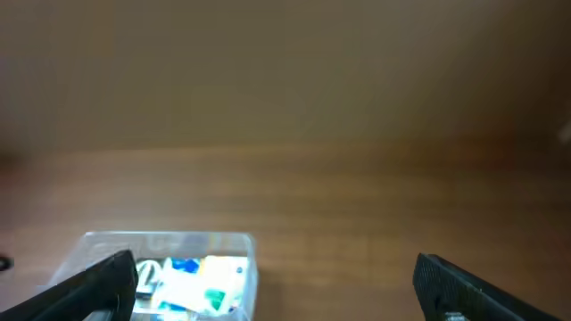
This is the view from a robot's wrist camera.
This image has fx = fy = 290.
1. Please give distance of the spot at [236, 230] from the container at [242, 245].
11.9 cm
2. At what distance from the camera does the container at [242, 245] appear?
47.9 cm
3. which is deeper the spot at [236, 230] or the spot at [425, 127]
the spot at [425, 127]
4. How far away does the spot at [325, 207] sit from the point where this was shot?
61.2 cm
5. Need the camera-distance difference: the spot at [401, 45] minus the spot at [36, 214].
-11.2 cm
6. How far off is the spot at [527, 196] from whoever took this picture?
57.2 cm
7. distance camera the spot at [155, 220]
63.8 cm
